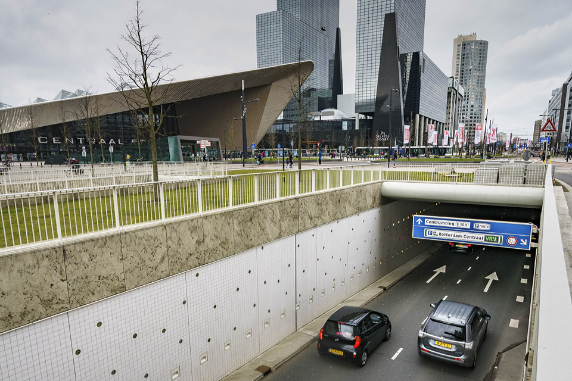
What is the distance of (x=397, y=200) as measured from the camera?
21234 mm

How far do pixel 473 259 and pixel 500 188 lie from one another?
30.3 feet

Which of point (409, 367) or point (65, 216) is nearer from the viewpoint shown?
point (65, 216)

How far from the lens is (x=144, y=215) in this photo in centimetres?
805

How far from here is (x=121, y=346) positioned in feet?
24.1

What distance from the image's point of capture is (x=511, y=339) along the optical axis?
40.7ft

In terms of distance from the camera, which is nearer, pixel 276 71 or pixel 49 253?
pixel 49 253

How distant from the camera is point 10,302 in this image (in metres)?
5.61

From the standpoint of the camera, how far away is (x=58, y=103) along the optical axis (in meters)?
44.8

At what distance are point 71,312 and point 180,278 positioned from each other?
258 centimetres

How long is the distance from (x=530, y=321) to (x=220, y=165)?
25.5 metres

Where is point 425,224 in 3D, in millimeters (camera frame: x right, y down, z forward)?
(7330, 1805, 16453)

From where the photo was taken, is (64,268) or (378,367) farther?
(378,367)

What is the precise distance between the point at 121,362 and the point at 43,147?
57.1 meters

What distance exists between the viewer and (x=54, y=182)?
1311 centimetres

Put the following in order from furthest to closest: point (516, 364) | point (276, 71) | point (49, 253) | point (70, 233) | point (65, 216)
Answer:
point (276, 71) > point (516, 364) > point (65, 216) > point (70, 233) > point (49, 253)

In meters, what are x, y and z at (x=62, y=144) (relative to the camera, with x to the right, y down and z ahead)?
(-35.93, -7.43, 50.28)

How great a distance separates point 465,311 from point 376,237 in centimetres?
763

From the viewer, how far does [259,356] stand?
11531 millimetres

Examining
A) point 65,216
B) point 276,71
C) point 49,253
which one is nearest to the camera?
point 49,253

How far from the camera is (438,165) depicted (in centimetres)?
2139

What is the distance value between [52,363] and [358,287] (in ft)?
47.1

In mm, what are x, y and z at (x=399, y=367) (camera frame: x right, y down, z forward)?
(4001, 6248, 11008)
